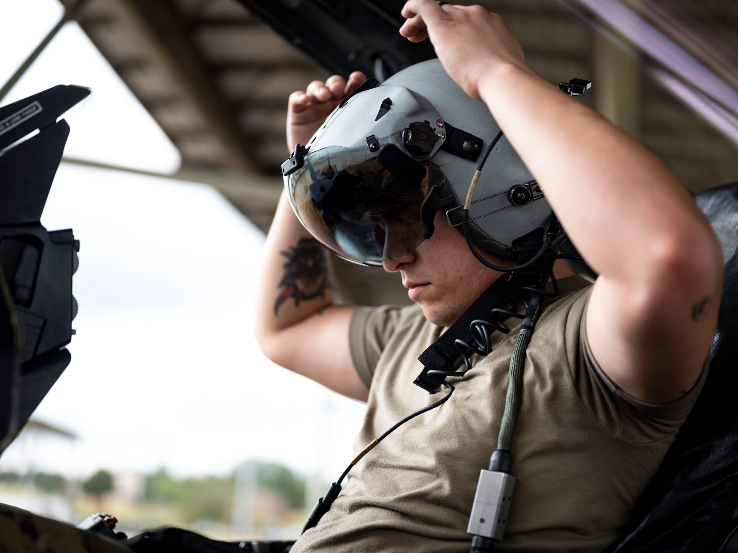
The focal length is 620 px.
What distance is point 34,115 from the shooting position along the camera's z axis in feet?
2.64

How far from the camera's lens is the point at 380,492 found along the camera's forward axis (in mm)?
1001

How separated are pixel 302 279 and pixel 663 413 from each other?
1.02 m

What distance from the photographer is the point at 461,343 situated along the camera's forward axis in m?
1.06

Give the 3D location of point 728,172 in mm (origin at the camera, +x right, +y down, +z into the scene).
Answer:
(2928, -851, 5014)

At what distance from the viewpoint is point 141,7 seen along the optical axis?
17.4 ft

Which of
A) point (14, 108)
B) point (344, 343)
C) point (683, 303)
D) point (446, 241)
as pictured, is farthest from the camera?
point (344, 343)

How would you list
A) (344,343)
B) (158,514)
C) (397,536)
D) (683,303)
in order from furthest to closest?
(158,514) > (344,343) > (397,536) > (683,303)

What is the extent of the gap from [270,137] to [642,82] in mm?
4051

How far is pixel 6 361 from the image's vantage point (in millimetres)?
550

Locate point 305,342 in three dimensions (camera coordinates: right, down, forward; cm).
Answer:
(-16, 17, 158)

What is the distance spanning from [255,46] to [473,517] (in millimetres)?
5719

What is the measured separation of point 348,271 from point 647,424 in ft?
31.5

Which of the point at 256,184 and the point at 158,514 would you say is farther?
the point at 158,514

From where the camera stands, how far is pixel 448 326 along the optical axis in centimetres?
121

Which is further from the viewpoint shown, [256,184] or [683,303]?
[256,184]

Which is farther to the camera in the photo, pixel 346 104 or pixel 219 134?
pixel 219 134

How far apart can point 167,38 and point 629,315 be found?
5.92 metres

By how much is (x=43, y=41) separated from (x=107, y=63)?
3.81 feet

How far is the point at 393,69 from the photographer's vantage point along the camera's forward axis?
1.63 m

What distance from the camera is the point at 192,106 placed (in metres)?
6.25

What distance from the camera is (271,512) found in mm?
19855

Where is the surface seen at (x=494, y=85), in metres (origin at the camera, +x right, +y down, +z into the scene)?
(0.16, -0.25, 0.80)
